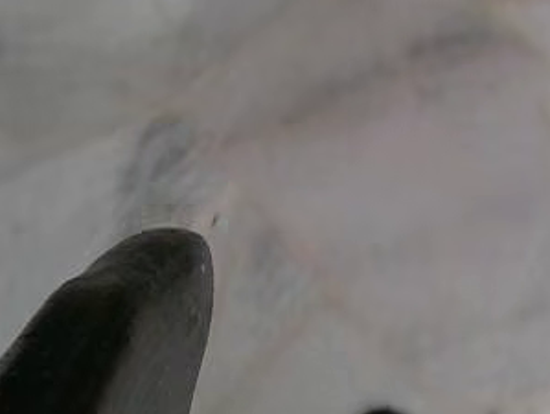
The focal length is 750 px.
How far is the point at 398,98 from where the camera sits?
2.395ft

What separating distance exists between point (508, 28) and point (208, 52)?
30.7 cm

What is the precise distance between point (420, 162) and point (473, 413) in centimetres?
23.5

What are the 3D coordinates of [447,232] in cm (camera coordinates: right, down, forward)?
(16.2, 2.3, 69.2)

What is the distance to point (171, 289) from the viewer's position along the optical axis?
0.086 metres

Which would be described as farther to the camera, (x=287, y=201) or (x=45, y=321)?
(x=287, y=201)

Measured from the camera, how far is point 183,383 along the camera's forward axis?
0.312 feet

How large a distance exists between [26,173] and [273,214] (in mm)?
257

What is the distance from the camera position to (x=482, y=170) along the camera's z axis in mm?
700

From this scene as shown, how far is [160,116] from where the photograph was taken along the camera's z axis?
0.767 metres

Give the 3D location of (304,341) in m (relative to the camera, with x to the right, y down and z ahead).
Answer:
(0.027, 0.122, 0.691)

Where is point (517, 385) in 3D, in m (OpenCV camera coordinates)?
(0.216, 0.159, 0.654)

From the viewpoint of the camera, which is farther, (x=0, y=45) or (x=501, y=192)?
(x=0, y=45)

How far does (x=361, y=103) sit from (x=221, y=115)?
0.459 feet

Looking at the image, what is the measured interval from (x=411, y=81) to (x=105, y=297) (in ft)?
2.255

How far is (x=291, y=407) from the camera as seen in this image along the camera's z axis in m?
0.680

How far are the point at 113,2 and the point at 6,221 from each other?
0.256 metres

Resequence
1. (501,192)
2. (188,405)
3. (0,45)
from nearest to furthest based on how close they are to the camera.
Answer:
(188,405)
(501,192)
(0,45)

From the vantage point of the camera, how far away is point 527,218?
684 millimetres

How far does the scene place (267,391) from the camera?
68.6 cm

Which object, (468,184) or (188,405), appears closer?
(188,405)

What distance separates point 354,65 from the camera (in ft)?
2.453

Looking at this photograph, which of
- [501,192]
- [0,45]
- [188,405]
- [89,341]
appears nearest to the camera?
[89,341]
